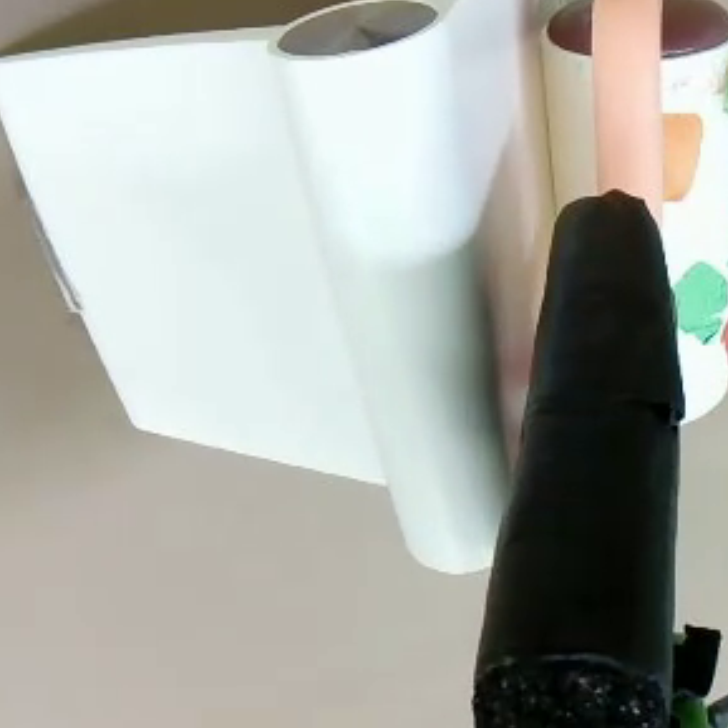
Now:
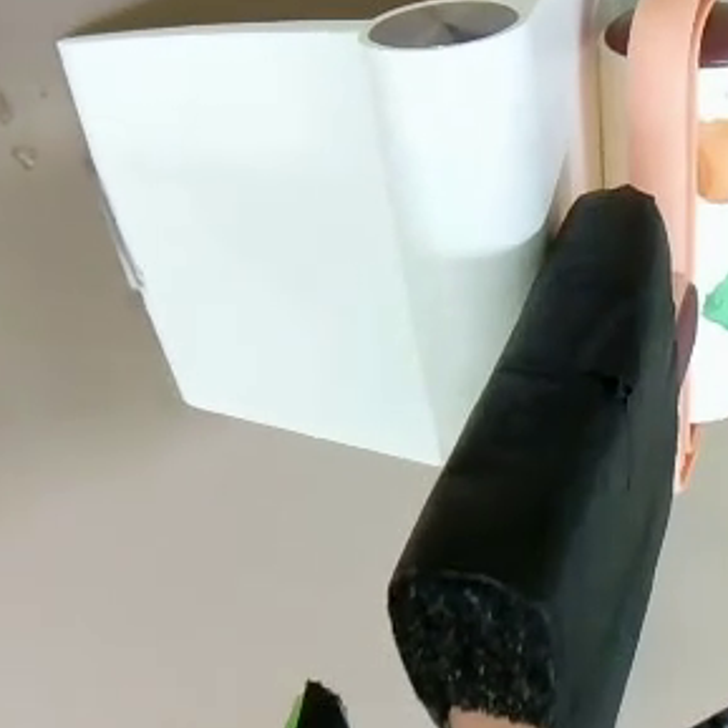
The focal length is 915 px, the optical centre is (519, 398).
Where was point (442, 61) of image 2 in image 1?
[354, 67]
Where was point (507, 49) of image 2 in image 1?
[424, 50]
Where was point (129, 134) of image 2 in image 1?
[58, 154]
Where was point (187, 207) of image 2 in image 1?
[120, 227]
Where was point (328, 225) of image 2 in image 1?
[259, 240]
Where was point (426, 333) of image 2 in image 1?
[360, 352]
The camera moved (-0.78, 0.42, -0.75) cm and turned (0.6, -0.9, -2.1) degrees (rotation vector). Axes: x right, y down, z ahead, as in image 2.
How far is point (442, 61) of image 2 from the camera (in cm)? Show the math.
In image 1: (354, 67)
Lens distortion: too large to triangulate
Estimated depth ≈ 12.2 cm
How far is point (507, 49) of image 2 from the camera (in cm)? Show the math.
In image 1: (424, 50)
Lens distortion: too large to triangulate
Estimated depth ≈ 12.2 cm
